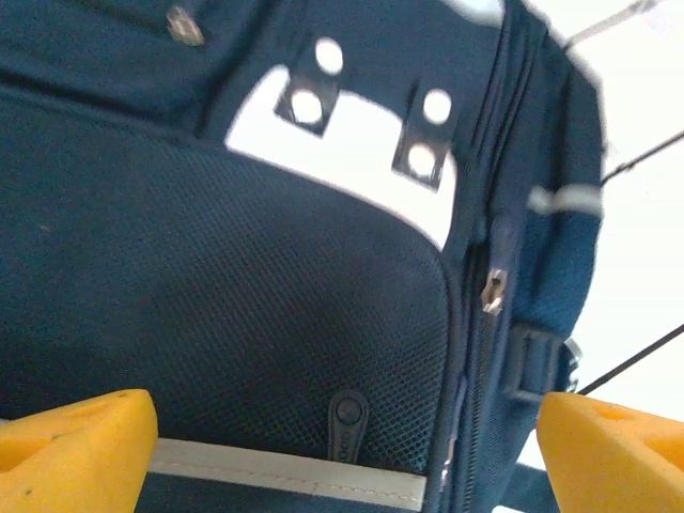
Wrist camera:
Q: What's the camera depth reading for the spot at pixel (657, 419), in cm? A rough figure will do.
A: 8
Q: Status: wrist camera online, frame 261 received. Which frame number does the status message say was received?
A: Frame 261
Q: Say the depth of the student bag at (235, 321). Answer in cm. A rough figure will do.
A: 14
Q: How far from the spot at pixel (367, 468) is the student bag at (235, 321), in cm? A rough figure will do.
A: 6
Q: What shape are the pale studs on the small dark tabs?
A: The pale studs are round.
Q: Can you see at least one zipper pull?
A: Yes, you can.
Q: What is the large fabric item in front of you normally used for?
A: Carrying belongings
